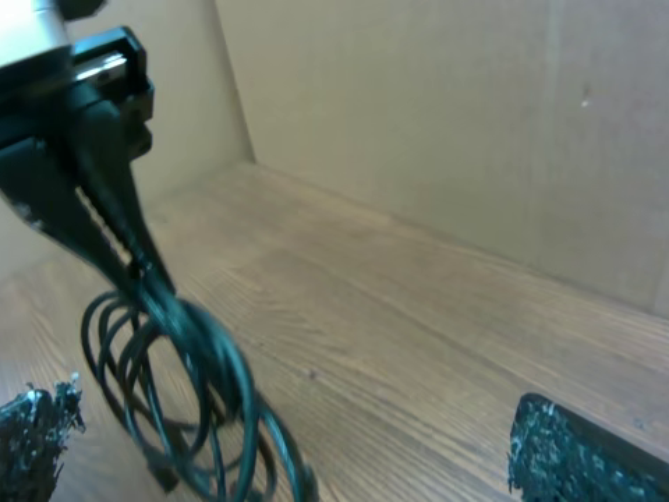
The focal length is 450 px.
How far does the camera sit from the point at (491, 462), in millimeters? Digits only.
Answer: 417
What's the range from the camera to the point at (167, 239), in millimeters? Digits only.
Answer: 850
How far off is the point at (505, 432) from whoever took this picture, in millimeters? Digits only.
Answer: 437
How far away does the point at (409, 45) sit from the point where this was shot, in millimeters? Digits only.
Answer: 589
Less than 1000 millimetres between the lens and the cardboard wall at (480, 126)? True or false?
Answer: true
